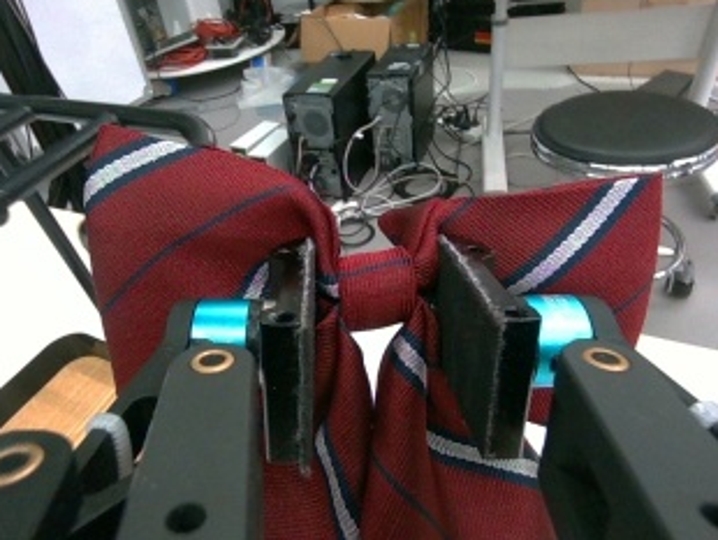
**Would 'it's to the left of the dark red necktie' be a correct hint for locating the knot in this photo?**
No

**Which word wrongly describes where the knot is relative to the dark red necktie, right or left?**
Left

